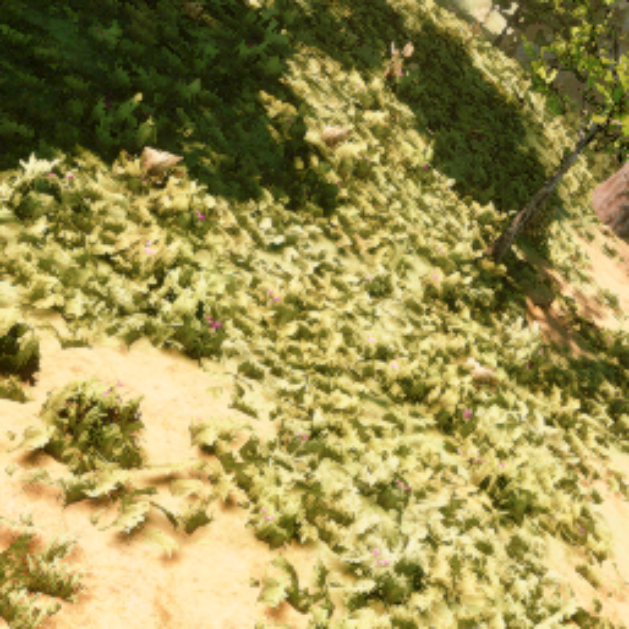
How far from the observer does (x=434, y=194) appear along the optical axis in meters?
12.9

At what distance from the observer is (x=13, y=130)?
830 centimetres

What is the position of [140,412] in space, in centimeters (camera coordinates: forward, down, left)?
(624, 72, 119)

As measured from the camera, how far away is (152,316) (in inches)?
281

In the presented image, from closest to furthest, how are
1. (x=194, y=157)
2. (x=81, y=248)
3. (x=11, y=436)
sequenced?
(x=11, y=436) < (x=81, y=248) < (x=194, y=157)

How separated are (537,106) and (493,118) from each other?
2.95 meters

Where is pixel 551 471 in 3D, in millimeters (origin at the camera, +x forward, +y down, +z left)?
(8753, 1824, -2781)

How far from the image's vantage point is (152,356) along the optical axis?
695cm

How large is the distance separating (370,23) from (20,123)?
910 centimetres

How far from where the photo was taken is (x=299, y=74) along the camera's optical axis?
1242 centimetres

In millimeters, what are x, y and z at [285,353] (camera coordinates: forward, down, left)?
(7938, 376, 206)

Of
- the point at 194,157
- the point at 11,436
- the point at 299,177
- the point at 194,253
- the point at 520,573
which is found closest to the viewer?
the point at 11,436

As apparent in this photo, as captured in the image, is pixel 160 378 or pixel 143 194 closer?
pixel 160 378

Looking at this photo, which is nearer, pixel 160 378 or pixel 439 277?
pixel 160 378

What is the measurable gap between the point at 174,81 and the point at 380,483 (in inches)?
236

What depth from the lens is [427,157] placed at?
42.0 ft

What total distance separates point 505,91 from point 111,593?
16470 mm

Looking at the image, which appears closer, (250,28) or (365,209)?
(365,209)

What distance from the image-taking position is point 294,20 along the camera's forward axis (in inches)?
533

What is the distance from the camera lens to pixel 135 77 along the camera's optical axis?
32.5 ft

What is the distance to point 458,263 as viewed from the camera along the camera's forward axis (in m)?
11.5

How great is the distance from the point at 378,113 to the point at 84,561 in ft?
31.1

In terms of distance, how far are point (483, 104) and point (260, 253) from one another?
9.20 m
